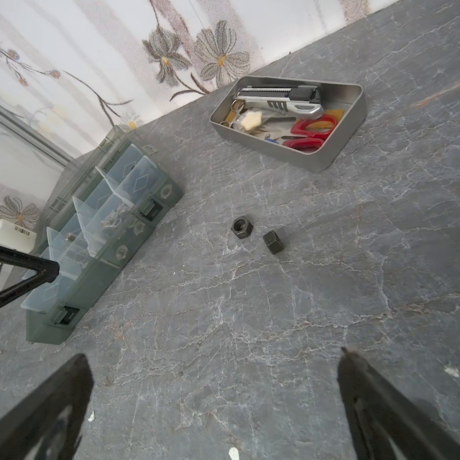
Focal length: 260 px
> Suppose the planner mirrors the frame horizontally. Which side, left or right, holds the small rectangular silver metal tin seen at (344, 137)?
left
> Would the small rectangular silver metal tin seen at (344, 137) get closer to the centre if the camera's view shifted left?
no
